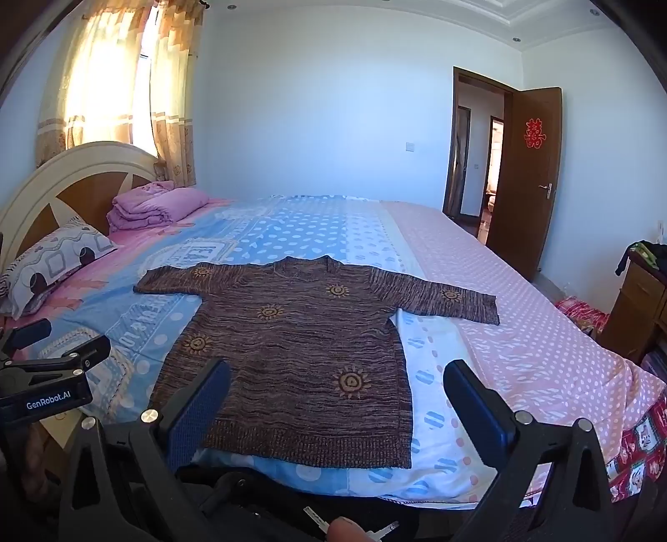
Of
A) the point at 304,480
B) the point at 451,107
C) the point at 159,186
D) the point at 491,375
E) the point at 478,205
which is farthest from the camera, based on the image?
the point at 478,205

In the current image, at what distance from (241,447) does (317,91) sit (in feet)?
8.53

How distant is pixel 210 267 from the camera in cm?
63.5

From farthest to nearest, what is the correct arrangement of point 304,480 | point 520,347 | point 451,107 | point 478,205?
point 478,205
point 451,107
point 520,347
point 304,480

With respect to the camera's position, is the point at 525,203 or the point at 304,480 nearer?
the point at 304,480

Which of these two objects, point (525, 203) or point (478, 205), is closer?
point (525, 203)

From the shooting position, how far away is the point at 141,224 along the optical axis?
99.6 cm

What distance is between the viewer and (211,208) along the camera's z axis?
1.29 meters

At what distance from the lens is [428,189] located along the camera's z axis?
7.669 feet

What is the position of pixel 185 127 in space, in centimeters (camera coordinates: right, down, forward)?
(-120.1, -127.7, 148.1)

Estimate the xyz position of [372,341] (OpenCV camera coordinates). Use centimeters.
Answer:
(5.9, 8.9, 41.6)

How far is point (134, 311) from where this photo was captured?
0.44m

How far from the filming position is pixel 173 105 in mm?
1215

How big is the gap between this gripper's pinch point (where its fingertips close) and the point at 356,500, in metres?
0.21

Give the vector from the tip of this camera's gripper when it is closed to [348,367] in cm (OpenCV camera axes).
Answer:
(1.7, 8.2, 23.7)

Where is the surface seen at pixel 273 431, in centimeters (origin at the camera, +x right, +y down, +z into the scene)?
(-7.8, 17.7, 27.3)

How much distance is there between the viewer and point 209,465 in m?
0.23

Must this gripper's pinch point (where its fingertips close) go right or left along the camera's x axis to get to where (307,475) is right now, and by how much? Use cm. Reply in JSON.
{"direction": "left", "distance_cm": 3.4}

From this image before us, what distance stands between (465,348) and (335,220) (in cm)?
79.6

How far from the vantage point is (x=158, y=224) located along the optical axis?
101.6 cm

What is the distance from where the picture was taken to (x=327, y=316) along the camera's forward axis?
1.540 ft

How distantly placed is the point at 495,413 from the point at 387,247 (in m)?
0.76

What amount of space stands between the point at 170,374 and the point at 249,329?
6.41 inches

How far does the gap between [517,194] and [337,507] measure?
114.83 inches

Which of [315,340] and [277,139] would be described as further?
[277,139]

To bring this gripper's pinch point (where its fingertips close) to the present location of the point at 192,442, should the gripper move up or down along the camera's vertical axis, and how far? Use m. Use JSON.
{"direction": "down", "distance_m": 0.018}

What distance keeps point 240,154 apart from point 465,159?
3.43m
